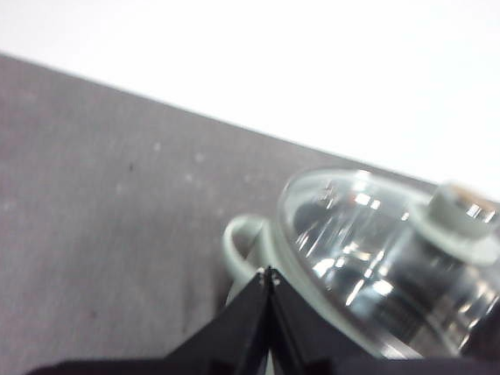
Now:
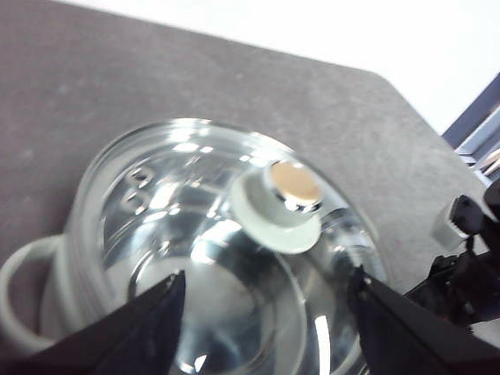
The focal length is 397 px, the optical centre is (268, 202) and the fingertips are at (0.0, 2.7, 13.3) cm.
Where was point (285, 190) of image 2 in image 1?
[465, 200]
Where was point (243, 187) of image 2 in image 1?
[422, 209]
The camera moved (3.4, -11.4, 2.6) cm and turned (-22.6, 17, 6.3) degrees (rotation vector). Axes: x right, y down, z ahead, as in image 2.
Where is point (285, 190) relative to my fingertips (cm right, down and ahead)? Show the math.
Match in image 1: (465, 200)
Lens distortion: small
Corrected for the turn = (465, 200) rotated by (22.6, -17, -6.3) degrees = (333, 26)
Disparity in y = 26 - 190 = -164 px
Pixels from centre = 26 - 202 = -176 px
Depth = (focal length * move down - pixels from centre * move ahead) / disparity = (397 * (-11.4) - (-176) * 2.6) / (-164) = (-4525.8 - (-457.6)) / (-164) = -4068.2 / (-164) = 24.8 cm
Right of the camera = (x - centre x) * depth / focal length = (285 - 268) * 24.8 / 397 = 1.1 cm
Down from the camera = (y - centre y) * depth / focal length = (190 - 202) * 24.8 / 397 = -0.7 cm
Offset = (right, down, depth) - fingertips = (1.1, -0.7, 24.8) - (0.0, 2.7, 13.3) = (1.1, -3.4, 11.5) cm
Between the fingers? no
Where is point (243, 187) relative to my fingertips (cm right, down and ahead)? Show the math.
Match in image 1: (422, 209)
Lens distortion: small
Corrected for the turn = (422, 209) rotated by (22.6, -17, -6.3) degrees = (294, 38)
Disparity in y = 38 - 187 = -149 px
Pixels from centre = 38 - 202 = -164 px
Depth = (focal length * move down - pixels from centre * move ahead) / disparity = (397 * (-11.4) - (-164) * 2.6) / (-149) = (-4525.8 - (-426.4)) / (-149) = -4099.4 / (-149) = 27.5 cm
Right of the camera = (x - centre x) * depth / focal length = (243 - 268) * 27.5 / 397 = -1.7 cm
Down from the camera = (y - centre y) * depth / focal length = (187 - 202) * 27.5 / 397 = -1.0 cm
Offset = (right, down, depth) - fingertips = (-1.7, -1.0, 27.5) - (0.0, 2.7, 13.3) = (-1.7, -3.7, 14.2) cm
Between the fingers? no
